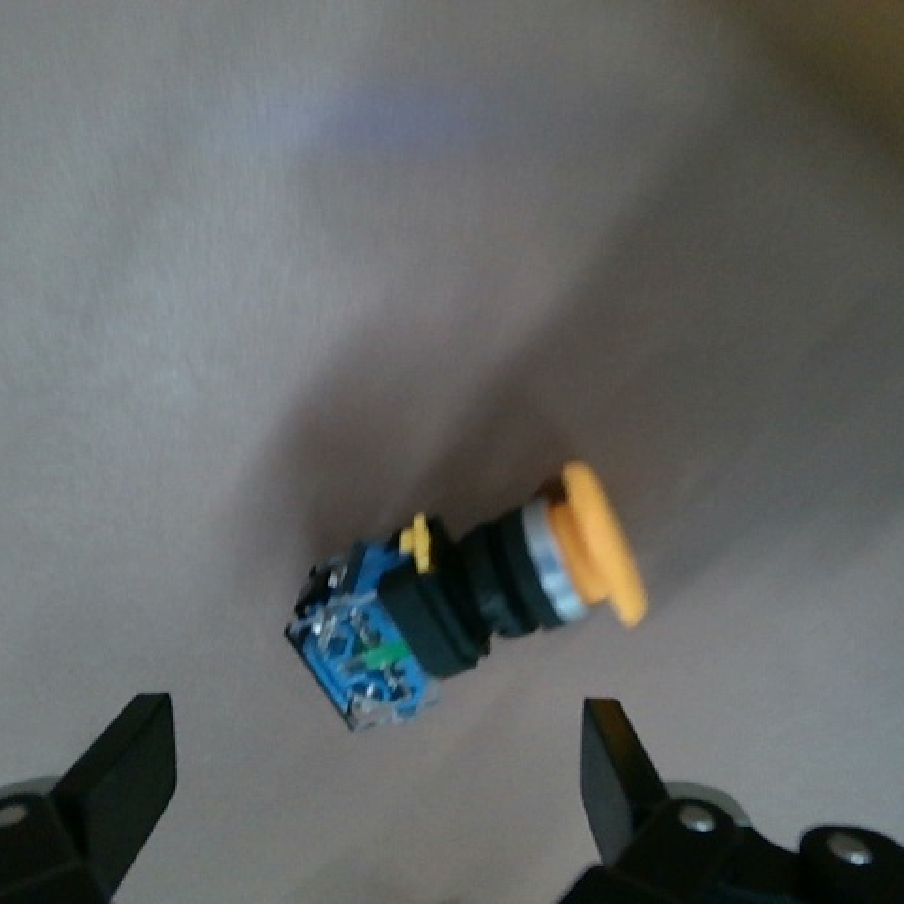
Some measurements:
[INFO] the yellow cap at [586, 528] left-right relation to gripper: right
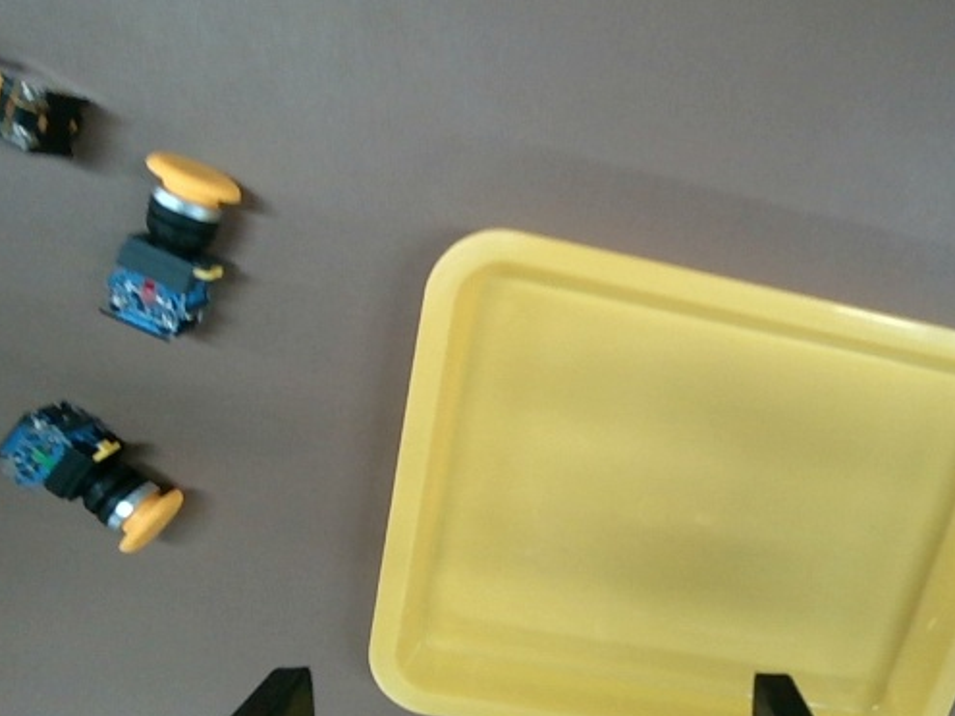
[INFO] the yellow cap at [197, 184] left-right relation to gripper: left
